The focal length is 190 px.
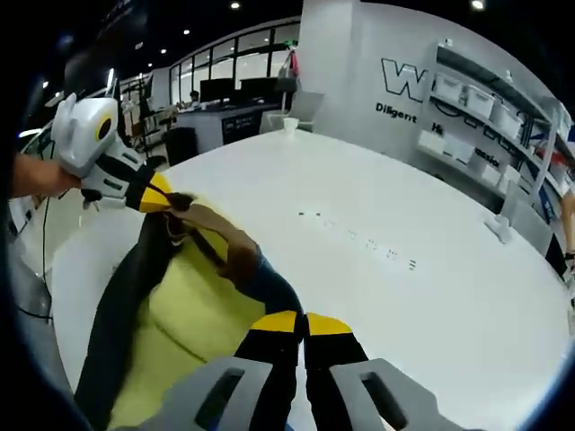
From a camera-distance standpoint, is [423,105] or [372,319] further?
[423,105]

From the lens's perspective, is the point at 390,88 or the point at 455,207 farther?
the point at 390,88

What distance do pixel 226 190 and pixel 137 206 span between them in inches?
10.60

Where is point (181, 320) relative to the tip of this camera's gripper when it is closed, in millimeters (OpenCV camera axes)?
(-137, 46, 27)

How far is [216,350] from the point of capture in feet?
0.487

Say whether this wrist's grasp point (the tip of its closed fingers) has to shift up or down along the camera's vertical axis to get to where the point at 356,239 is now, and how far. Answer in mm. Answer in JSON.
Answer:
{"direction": "up", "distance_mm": 30}

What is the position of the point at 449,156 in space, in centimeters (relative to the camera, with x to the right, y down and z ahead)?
(150.6, -68.3, 136.0)

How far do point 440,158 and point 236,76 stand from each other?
4.025 meters

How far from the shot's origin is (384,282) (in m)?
0.261

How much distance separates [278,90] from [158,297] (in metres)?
2.511

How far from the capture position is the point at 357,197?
1.424 feet

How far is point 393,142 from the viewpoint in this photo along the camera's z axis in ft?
6.566

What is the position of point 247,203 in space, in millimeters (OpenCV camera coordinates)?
(-106, -45, 382)

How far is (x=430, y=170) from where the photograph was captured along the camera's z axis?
1.811 meters

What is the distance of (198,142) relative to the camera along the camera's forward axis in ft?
6.551

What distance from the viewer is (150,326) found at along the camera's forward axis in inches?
6.14

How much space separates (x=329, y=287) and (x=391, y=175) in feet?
1.617

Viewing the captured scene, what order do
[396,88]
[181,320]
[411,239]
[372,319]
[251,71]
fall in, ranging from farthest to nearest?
[251,71], [396,88], [411,239], [372,319], [181,320]

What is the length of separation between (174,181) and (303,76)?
7.778ft

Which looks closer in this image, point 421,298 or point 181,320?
point 181,320

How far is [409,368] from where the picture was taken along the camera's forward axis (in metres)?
0.156

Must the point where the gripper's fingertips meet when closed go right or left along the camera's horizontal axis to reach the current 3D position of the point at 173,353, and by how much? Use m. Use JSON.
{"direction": "left", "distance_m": 0.151}

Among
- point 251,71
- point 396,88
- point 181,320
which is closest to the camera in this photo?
point 181,320

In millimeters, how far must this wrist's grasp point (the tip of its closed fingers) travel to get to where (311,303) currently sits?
114

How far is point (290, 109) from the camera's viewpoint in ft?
6.990

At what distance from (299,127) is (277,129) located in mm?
424

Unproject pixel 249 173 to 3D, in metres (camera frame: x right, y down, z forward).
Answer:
(-0.133, -0.137, 0.484)
